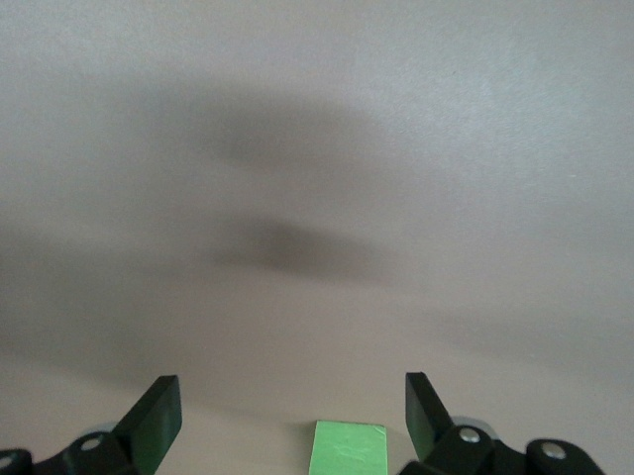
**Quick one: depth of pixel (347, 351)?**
30.4 centimetres

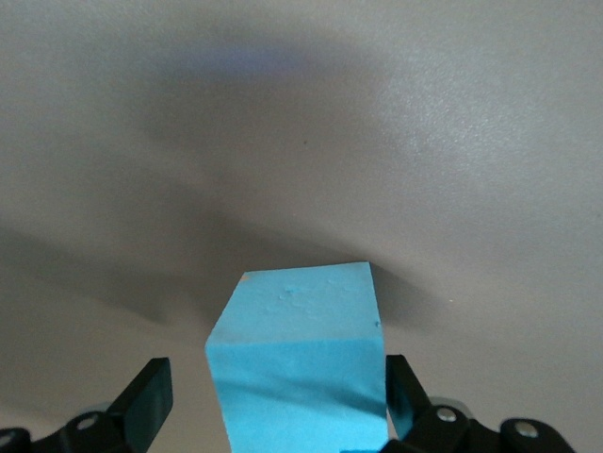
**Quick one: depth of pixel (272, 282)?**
16.4 centimetres

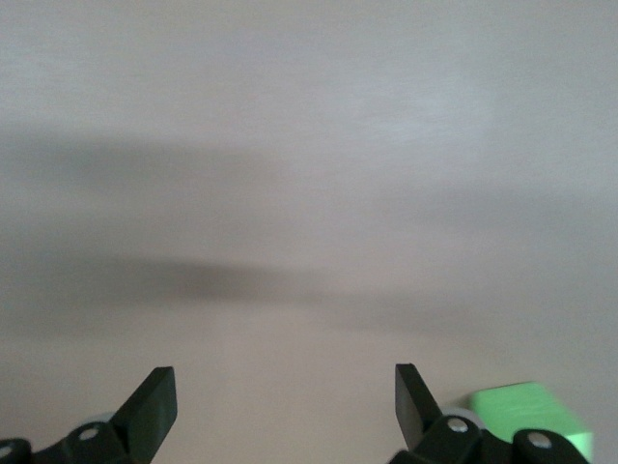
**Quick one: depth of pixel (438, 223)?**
28.3 centimetres

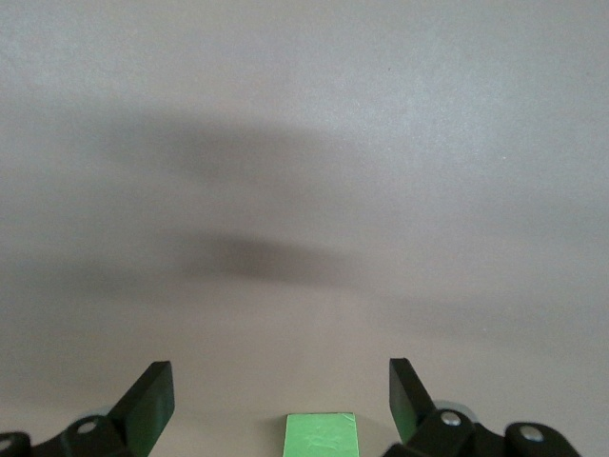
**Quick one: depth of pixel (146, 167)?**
27.0 centimetres

